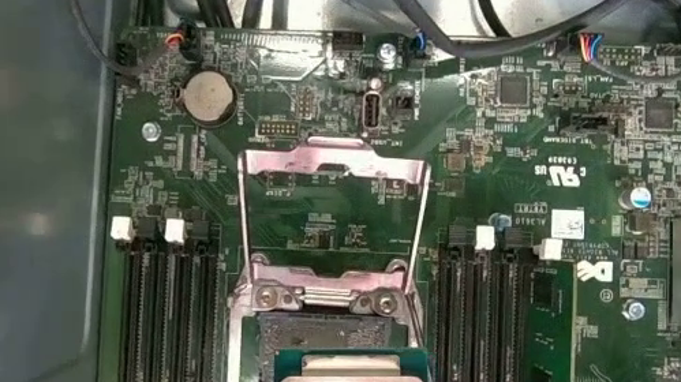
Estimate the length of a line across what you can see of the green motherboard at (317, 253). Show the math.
Actual span ≈ 22.5 cm
Opposite edges: (105, 251), (671, 257)
Apparent span = √((671 − 105)² + (257 − 251)²) = 566 px
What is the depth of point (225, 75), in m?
0.218
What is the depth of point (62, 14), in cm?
18.3
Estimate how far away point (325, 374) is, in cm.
15.8
